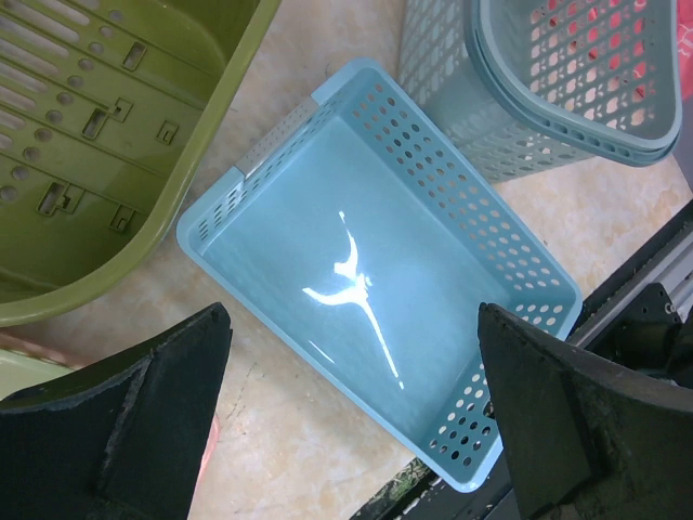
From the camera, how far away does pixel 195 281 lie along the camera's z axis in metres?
0.34

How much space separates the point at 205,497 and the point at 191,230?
0.21 m

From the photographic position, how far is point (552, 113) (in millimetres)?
267

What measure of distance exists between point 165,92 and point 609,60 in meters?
0.40

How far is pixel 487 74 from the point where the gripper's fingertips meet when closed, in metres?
0.20

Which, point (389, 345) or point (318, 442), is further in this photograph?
point (389, 345)

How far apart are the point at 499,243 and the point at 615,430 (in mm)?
344

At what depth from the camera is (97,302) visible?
0.32 meters

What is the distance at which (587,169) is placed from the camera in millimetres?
523

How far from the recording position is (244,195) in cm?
34.6

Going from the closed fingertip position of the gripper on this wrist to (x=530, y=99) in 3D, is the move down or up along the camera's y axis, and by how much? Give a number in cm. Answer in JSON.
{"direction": "up", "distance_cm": 12.0}

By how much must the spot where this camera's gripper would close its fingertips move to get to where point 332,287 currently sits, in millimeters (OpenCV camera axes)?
(-18, 5, 237)

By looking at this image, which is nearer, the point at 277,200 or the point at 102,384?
the point at 102,384

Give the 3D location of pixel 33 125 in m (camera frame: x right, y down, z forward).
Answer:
(-0.228, -0.097, 0.299)

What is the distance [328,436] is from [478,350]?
174mm

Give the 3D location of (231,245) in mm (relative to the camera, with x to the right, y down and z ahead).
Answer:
(-102, -13, 358)

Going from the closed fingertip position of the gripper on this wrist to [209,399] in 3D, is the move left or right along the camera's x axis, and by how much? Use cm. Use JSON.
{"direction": "left", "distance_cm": 4.4}

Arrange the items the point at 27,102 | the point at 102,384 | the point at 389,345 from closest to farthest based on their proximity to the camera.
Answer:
the point at 102,384, the point at 27,102, the point at 389,345

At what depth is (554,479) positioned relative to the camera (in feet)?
0.30

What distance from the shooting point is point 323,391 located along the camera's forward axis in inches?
14.68

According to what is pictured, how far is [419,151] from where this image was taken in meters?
0.37

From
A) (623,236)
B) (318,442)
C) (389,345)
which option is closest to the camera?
(318,442)

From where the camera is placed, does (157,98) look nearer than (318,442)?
Yes

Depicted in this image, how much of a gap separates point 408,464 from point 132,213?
12.78 inches

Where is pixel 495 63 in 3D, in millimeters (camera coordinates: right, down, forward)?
(89, -122, 260)

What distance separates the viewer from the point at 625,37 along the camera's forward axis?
0.38 meters
